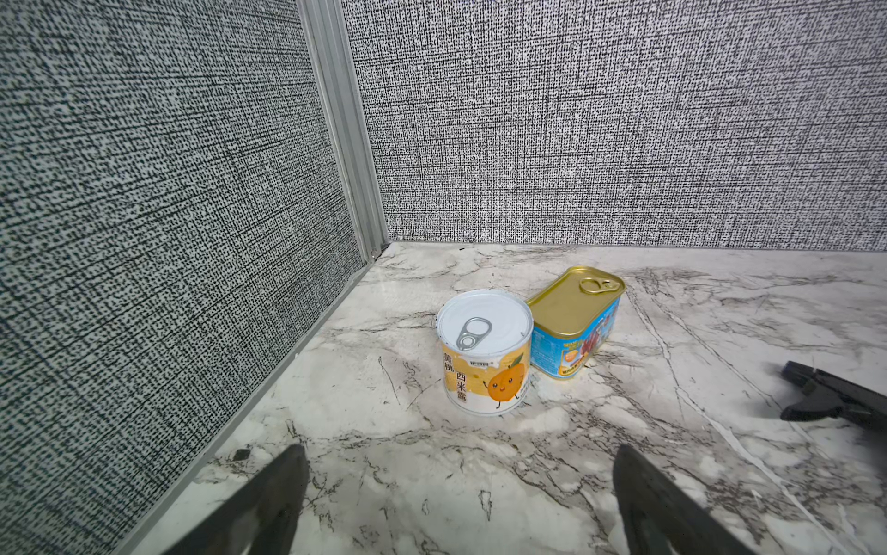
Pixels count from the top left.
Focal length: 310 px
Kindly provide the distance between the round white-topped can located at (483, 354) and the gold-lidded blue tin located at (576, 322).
Straight line: 8.6 centimetres.
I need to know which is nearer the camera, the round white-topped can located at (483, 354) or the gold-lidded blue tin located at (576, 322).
The round white-topped can is nearer.
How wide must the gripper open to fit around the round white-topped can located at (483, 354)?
6.3 centimetres, roughly.
